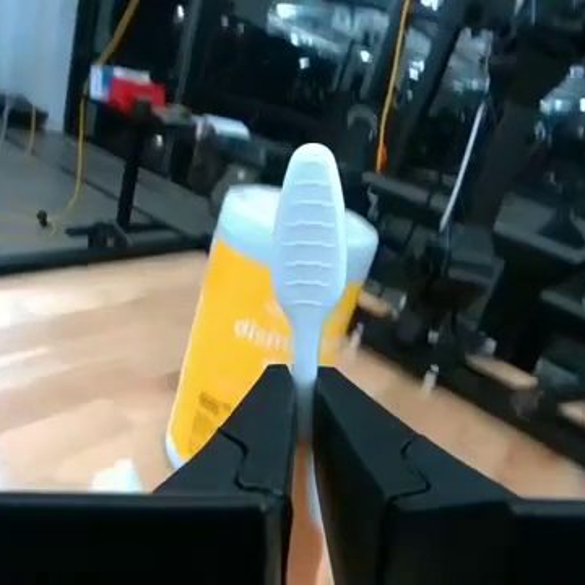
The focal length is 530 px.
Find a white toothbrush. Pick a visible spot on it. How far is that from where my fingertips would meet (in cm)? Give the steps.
Where the fingertips would meet: at (297, 389), depth ≈ 11.0 cm
White toothbrush: at (311, 257), depth ≈ 9.8 cm
Forward = object depth − fingertip depth = 9.8 − 11.0 = -1.2 cm
Right of the fingertips ≈ 0.1 cm
Down from the fingertips ≈ -2.6 cm
Total distance = √(forward² + right² + down²) = √((-1.2)² + 0.1² + (-2.6)²) = 2.9 cm
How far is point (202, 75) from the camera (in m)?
4.291
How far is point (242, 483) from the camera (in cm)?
6.1
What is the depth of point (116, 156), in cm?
494.6
